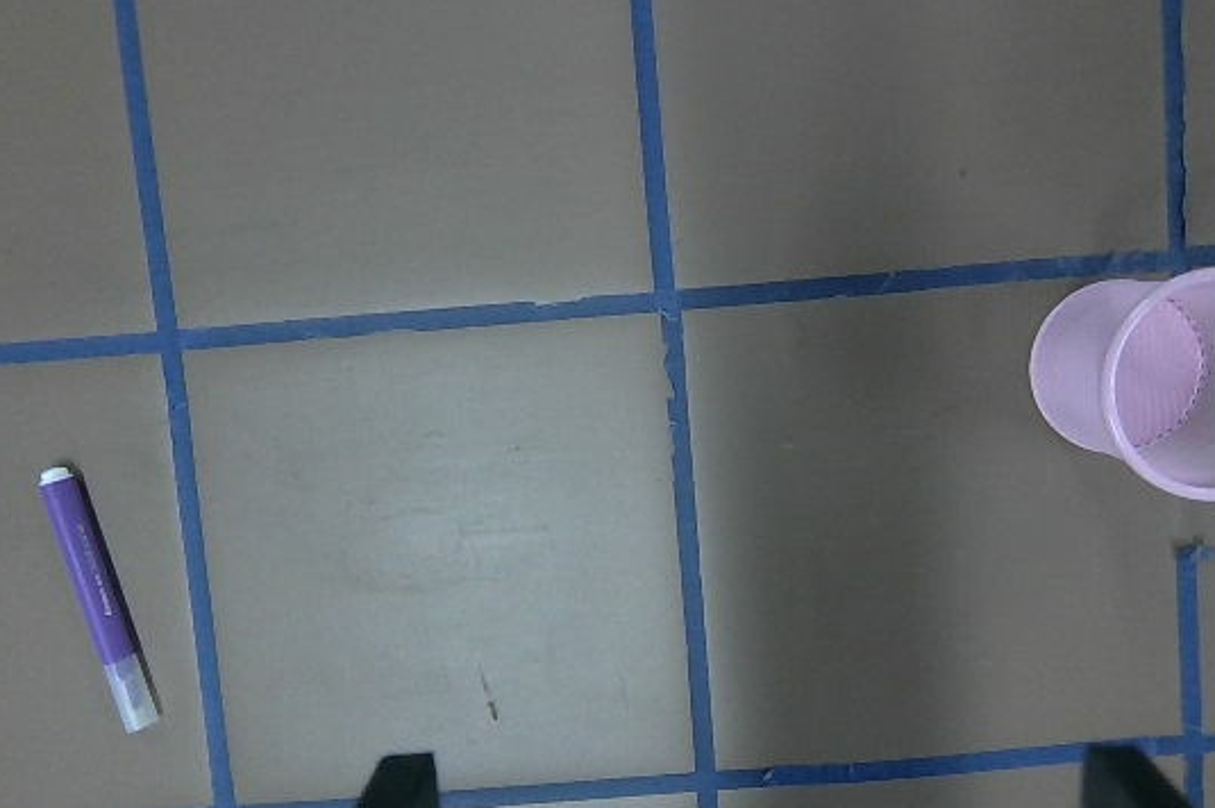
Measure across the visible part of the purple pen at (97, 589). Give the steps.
True size ≈ 13.4 cm
Edges: (55, 469), (144, 724)
Size in pixels = √((144 − 55)² + (724 − 469)²) = 270 px
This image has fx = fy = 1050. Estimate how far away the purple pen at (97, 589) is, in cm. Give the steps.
Distance from the camera = focal length × true size ÷ size in pixels = 1050 × 13.4 ÷ 270 = 52.1 cm
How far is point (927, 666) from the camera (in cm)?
51.8
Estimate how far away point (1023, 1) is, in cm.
48.6
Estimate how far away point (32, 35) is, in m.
0.493
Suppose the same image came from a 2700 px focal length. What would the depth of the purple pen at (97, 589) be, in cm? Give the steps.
Distance from the camera = focal length × true size ÷ size in pixels = 2700 × 13.4 ÷ 270 = 134.0 cm
